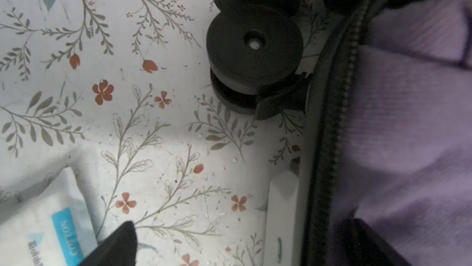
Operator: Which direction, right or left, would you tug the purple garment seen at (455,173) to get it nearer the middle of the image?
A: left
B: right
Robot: A
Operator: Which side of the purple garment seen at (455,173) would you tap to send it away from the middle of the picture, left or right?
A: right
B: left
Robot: B
